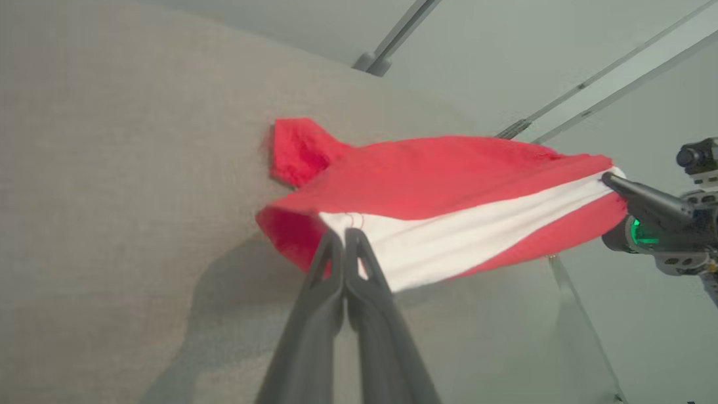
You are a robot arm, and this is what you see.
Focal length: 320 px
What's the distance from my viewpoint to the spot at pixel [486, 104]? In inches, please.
I'd estimate 47.8 in.
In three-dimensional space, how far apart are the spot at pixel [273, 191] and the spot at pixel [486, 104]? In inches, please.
Close to 44.3 in.
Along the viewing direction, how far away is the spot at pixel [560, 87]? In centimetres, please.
It's roughly 123.0 cm from the lens.
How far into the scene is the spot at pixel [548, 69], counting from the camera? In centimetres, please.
Close to 110.7 cm.
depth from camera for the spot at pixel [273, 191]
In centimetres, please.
Depth: 30.3 cm.
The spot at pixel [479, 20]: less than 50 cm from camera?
no
